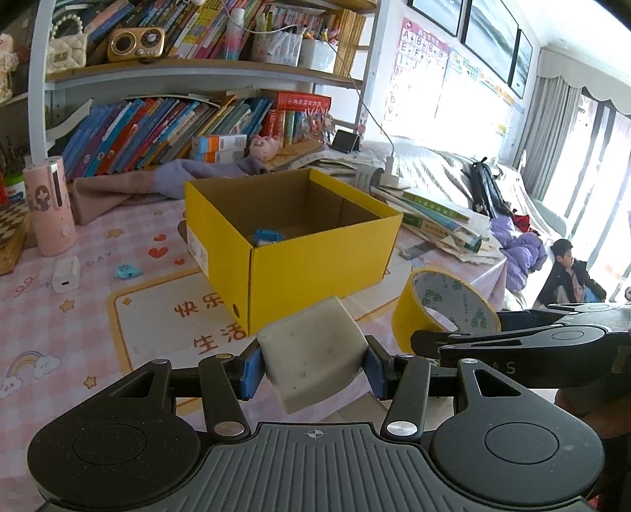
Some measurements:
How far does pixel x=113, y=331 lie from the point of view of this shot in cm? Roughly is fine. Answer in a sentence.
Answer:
That's 28 centimetres.
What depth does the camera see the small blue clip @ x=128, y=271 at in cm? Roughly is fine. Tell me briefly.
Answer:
Approximately 37 centimetres.
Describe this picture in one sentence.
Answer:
A black gripper holds a whitish block over a pink checkered desk with an open yellow box and a roll of tape, with bookshelves behind and a person in the background.
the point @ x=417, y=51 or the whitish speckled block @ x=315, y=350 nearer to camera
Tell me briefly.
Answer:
The whitish speckled block, by the look of it.
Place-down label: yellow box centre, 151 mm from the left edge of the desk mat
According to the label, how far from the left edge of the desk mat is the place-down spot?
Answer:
151 mm
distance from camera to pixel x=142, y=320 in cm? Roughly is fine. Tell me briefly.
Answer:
Depth: 31 centimetres.
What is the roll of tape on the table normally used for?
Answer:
It is used for sealing boxes or sticking things together.
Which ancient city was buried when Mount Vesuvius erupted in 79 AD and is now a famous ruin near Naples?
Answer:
The city was Pompeii.
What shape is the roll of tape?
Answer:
A round ring
